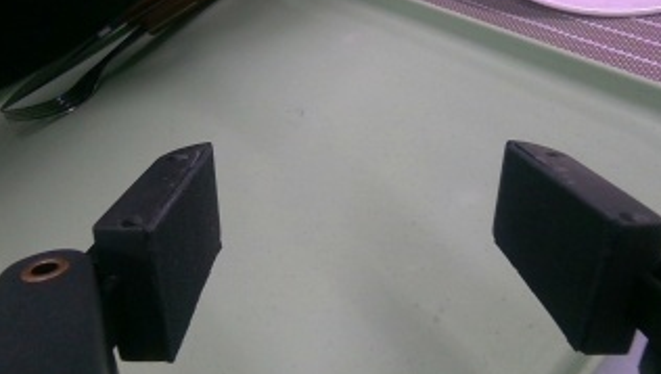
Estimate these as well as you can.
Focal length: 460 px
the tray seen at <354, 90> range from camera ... 23.8 centimetres
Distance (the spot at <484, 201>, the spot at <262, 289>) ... 9.5 centimetres
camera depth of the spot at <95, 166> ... 25.4 centimetres
